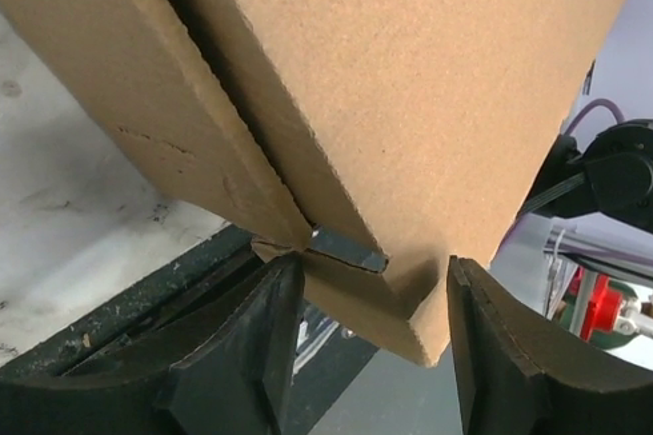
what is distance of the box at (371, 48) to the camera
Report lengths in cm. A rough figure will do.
About 11 cm.
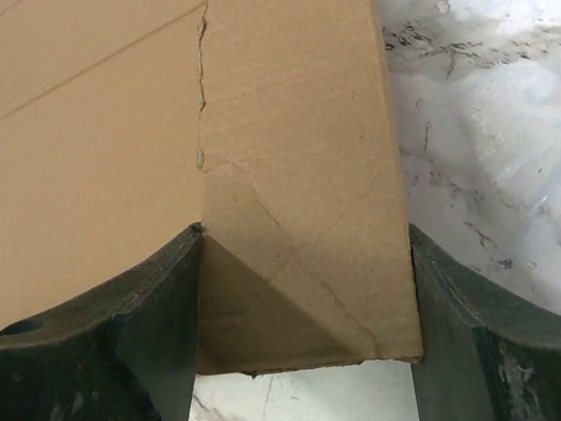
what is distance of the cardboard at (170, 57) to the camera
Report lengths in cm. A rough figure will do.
About 25 cm.
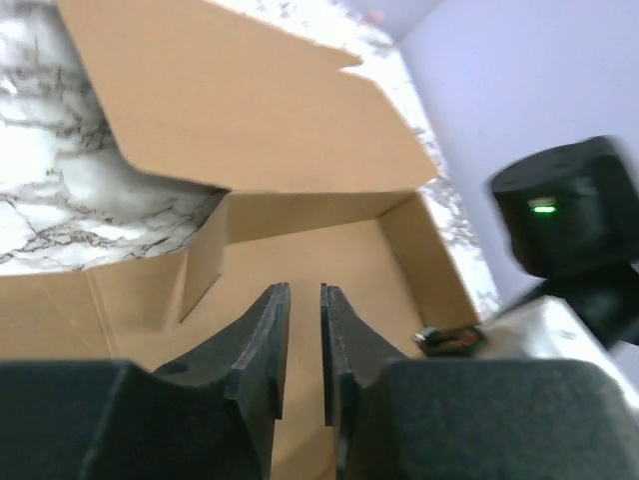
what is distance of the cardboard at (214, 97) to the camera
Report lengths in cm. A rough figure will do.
About 27 cm.
